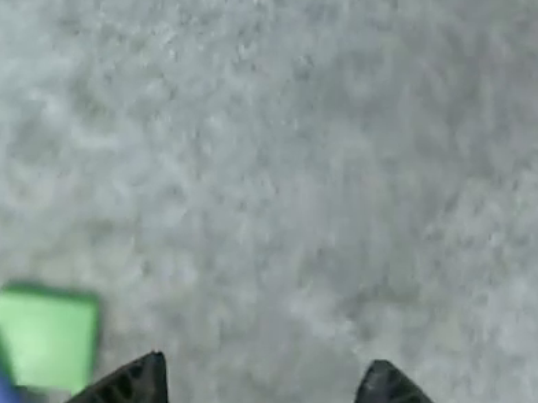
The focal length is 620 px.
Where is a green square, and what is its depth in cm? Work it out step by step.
Position in the image: (45, 329)
Edge pixels: (39, 388), (49, 290)
Size in the image = sqrt((49 - 39)^2 + (388 - 290)^2) = 99 px
Physical size: about 3.8 cm
Distance from the camera = focal length * physical size / size in the image = 620 * 3.8 / 99 = 23.8 cm
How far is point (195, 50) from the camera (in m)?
0.21
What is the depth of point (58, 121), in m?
0.22
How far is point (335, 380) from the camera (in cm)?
25.1
